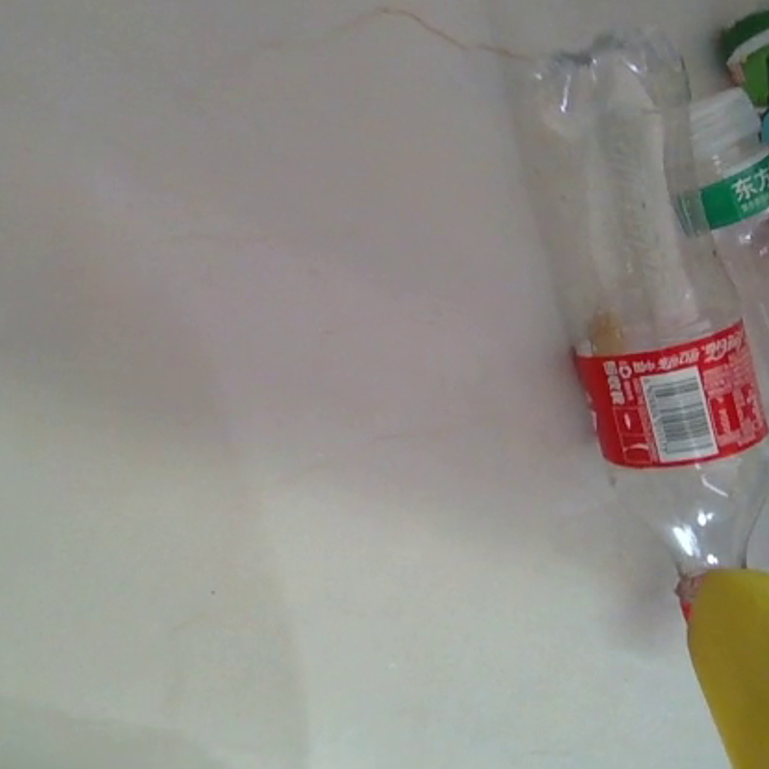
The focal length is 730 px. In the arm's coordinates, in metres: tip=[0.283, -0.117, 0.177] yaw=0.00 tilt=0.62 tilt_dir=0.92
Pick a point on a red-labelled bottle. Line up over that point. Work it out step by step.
Red-labelled bottle: at (656, 356)
Spot straight below the gripper: (126, 459)
Error right in the image: about 0.180 m
Error up in the image: about 0.033 m
Image right, in the arm's axes = (cos(yaw), sin(yaw)) = (cos(0.00), sin(0.00)) = (1.000, 0.000)
Image up, in the arm's axes = (-sin(yaw), cos(yaw)) = (0.000, 1.000)
Move = error right * image right + error up * image up = 0.180 * (1.000, 0.000) + 0.033 * (0.000, 1.000) = (0.180, 0.033) m
Goal = tip + move = (0.283, -0.117) + (0.180, 0.033) = (0.463, -0.084) m
Length of the move = sqrt(0.180^2 + 0.033^2) = 0.183 m
Already lined up (within 0.02 m)? 0.183 >= 0.02, so no
